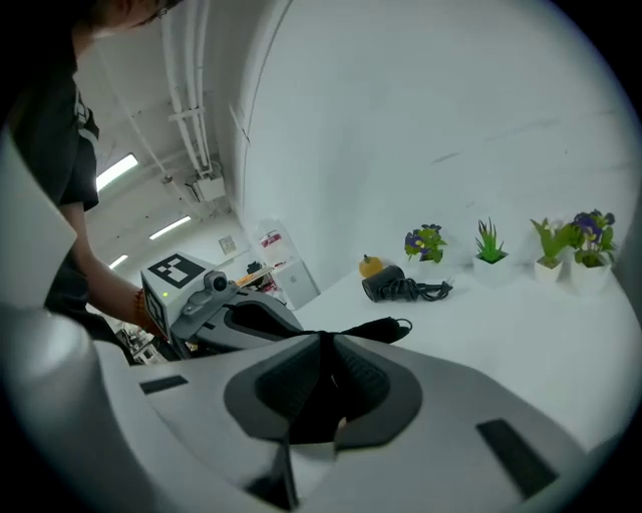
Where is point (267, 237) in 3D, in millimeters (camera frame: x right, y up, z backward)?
(-521, 212, -1433)

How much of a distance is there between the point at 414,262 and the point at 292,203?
972 millimetres

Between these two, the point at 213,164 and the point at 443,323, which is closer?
the point at 443,323

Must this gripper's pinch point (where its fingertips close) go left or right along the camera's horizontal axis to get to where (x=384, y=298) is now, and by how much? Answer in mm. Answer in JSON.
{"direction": "right", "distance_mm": 188}

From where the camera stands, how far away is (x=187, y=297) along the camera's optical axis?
127mm

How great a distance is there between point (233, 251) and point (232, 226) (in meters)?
0.94

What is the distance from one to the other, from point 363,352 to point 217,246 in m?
6.18

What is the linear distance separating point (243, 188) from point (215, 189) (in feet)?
5.13

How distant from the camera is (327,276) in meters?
1.19

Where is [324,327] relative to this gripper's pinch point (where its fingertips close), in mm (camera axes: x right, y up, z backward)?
(19, -154, -334)

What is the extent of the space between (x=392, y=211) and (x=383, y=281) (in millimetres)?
254

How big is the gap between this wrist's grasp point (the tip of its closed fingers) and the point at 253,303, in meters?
0.10

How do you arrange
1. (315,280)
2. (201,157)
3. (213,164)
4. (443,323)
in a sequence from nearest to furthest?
(443,323) → (315,280) → (201,157) → (213,164)

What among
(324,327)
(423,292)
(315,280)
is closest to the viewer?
(423,292)

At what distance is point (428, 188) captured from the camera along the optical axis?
35.4 centimetres

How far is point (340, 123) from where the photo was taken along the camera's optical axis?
46.6 cm

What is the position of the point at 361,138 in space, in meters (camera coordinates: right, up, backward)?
(0.144, 0.424, -0.439)

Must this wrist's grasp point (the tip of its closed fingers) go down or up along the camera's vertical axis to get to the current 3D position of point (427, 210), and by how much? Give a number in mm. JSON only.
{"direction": "up", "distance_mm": 199}

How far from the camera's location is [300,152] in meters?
0.75

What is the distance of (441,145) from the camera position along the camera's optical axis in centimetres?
26.7

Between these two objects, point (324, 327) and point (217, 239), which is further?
point (217, 239)

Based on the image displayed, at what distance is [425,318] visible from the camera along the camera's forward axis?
0.29 m

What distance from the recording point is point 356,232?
2.288 feet

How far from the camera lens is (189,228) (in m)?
4.45

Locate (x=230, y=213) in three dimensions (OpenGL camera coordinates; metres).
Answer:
(-3.397, 1.721, -5.097)

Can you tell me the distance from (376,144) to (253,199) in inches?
83.71

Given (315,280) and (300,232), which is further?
(315,280)
